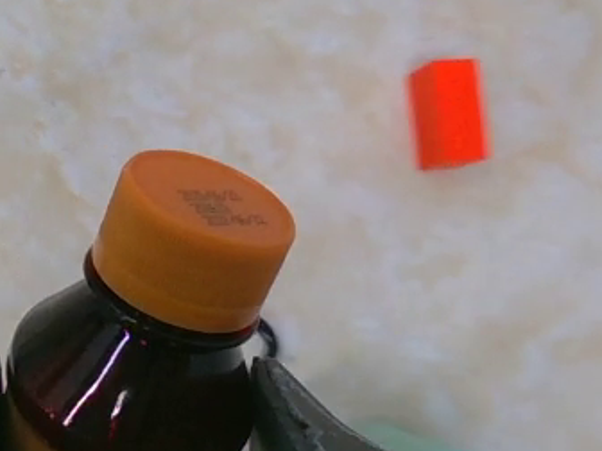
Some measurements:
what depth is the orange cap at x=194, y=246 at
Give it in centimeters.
11.7 cm
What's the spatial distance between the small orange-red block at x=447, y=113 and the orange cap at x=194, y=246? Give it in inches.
11.7 in
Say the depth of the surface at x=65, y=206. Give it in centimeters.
34.8 cm
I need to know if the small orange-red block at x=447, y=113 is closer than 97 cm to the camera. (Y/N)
Y
